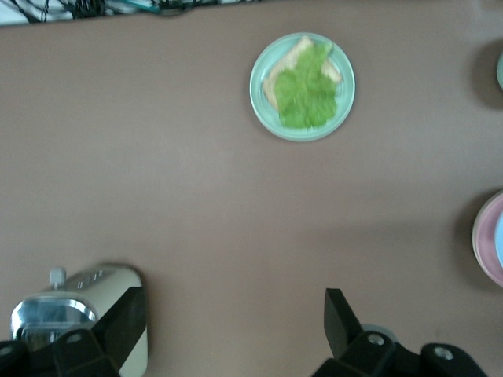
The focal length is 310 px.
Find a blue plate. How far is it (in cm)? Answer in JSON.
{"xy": [277, 50], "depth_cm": 58.4}
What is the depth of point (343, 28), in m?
0.587
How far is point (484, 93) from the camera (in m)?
0.575
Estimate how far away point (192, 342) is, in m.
0.650
